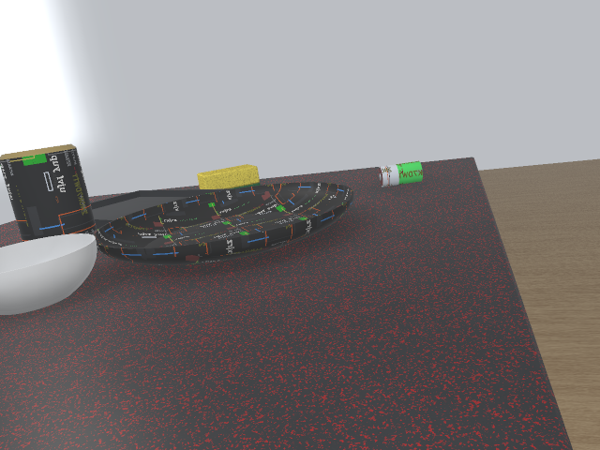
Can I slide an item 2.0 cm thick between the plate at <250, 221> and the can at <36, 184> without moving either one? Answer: yes
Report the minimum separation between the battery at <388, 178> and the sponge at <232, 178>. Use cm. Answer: 22.0
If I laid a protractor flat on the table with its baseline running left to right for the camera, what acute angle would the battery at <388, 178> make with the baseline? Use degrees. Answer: 1
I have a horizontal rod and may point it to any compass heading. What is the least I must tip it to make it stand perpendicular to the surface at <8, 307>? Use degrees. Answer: 46
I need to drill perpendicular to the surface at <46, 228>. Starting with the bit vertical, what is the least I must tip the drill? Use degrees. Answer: 90
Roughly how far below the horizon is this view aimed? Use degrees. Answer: 14
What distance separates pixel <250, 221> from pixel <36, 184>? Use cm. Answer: 21.6
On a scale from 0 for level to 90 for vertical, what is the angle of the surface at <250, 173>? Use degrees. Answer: 89
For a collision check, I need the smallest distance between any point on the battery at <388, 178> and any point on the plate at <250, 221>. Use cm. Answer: 10.3
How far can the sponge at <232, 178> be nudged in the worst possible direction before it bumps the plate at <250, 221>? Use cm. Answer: 16.4
